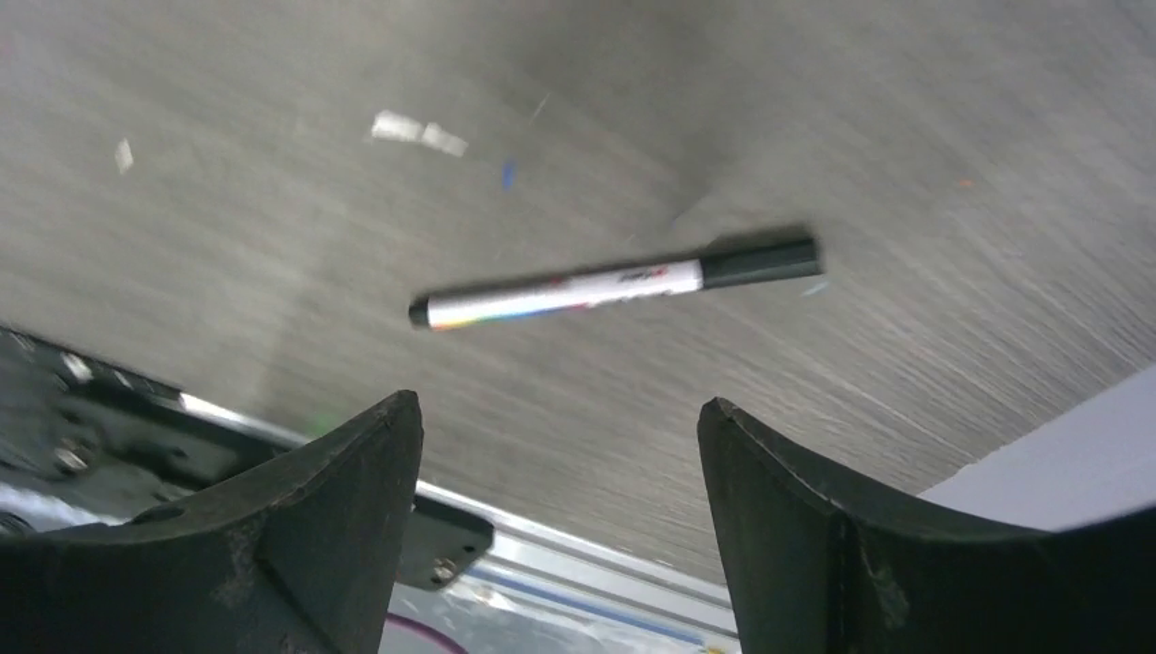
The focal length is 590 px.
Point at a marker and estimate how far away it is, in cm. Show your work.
Pixel: (780, 262)
Opposite edges: (409, 316), (816, 256)
Apparent size = √((816 − 409)² + (316 − 256)²) = 411 px
Physical size ≈ 14.4 cm
Depth = focal length × physical size ÷ apparent size = 590 × 14.4 ÷ 411 = 20.7 cm
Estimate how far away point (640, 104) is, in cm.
16.8
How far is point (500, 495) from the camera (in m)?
0.295
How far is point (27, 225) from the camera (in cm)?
19.3
